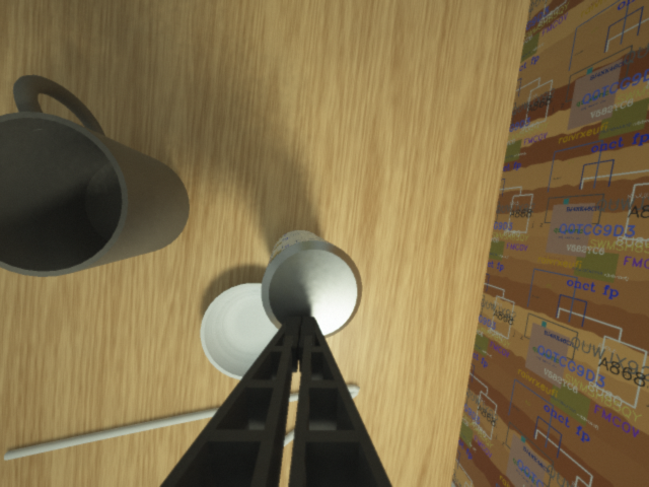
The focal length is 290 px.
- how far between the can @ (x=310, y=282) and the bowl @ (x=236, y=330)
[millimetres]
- 160 mm.
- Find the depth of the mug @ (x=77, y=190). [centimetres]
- 23.6 cm.
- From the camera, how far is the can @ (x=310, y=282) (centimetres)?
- 14.7 cm.
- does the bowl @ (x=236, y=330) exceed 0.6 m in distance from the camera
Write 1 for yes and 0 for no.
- 0
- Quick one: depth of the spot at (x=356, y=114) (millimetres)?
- 275 mm.
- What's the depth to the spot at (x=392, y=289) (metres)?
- 0.296 m.
